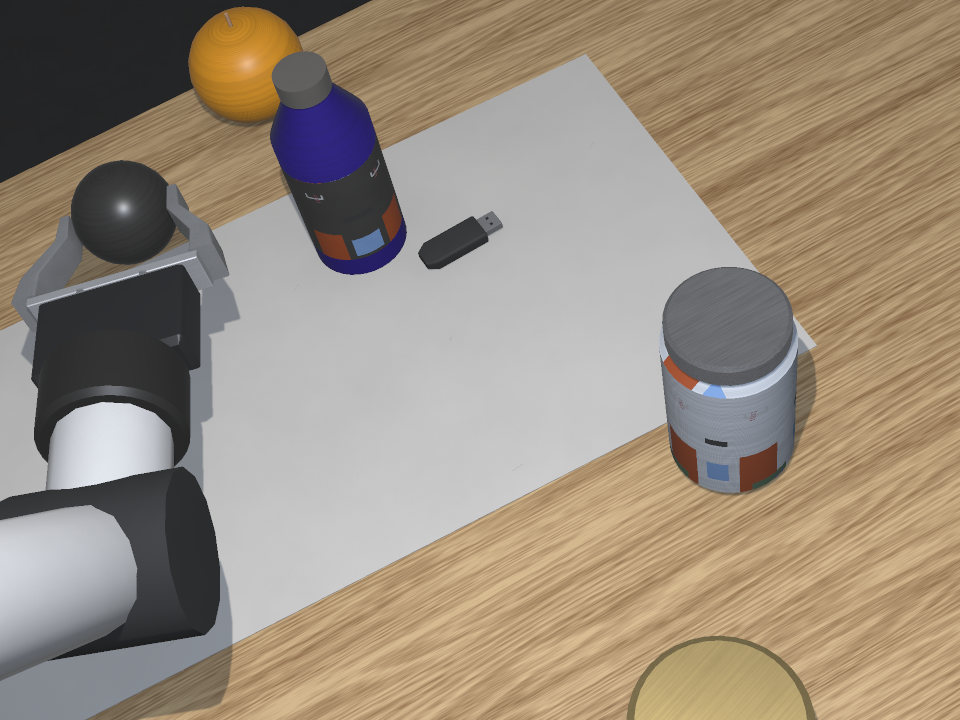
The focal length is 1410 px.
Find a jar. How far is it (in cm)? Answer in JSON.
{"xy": [729, 378], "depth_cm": 64.5}
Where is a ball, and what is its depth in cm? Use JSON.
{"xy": [122, 212], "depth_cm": 74.5}
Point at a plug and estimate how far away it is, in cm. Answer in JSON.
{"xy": [458, 240], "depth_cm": 84.9}
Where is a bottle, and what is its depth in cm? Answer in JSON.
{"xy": [335, 168], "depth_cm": 78.0}
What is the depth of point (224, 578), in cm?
75.8
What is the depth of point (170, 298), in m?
0.696
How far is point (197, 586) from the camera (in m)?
0.604
